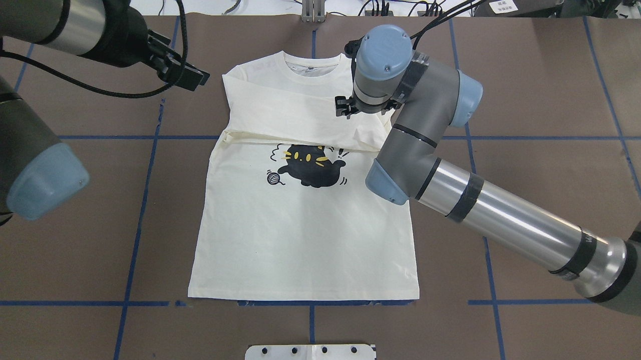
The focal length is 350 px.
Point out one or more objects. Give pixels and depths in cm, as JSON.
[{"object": "aluminium frame post", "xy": [313, 11], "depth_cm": 99.1}]
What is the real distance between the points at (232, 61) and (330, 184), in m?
0.454
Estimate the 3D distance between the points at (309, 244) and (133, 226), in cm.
41.2
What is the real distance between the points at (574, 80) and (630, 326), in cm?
63.4
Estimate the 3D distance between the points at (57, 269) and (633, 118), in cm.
146.5
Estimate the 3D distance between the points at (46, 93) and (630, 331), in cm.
150.4
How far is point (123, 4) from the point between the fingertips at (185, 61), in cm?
17.5
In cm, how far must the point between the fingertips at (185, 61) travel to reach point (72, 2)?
21.2
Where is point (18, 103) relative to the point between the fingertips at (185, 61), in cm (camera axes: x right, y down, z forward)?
-8.5, 10.9, -20.2
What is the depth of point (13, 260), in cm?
77.6
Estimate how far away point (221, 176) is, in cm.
85.5
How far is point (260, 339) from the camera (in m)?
0.729
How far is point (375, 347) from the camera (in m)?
0.724
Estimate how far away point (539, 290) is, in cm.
76.7
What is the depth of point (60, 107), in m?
0.927
